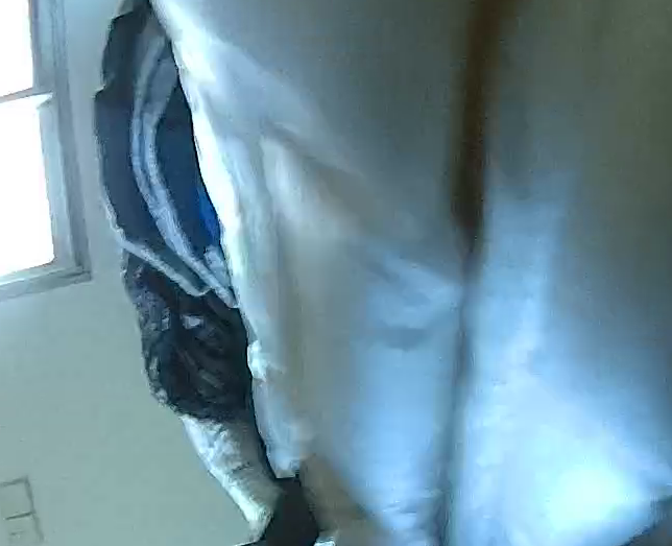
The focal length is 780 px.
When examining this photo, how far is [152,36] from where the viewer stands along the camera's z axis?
1.871 ft

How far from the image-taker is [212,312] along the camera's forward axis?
35.21 inches

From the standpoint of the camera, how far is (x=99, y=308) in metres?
2.000

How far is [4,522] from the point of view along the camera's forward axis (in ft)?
6.070

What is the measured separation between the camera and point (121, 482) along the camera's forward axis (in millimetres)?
1918

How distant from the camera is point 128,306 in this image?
2010 millimetres
